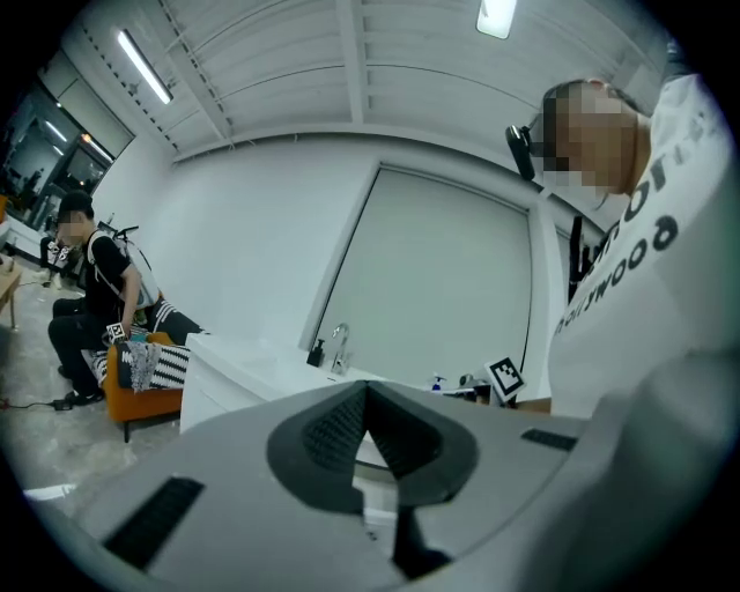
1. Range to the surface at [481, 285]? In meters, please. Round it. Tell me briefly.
Maybe 1.19 meters.
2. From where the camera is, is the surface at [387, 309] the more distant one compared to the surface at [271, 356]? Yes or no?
Yes.
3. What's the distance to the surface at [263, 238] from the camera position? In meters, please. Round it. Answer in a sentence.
It's about 1.14 meters away.
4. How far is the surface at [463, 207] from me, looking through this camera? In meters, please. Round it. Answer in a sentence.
The camera is 1.35 meters from the surface at [463, 207].
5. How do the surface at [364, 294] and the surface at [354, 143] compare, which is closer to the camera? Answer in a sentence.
The surface at [364, 294] is nearer the lens.
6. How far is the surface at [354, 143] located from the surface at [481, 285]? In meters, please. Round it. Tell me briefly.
Around 1.74 meters.
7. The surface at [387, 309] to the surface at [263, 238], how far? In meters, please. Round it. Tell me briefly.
~1.04 meters
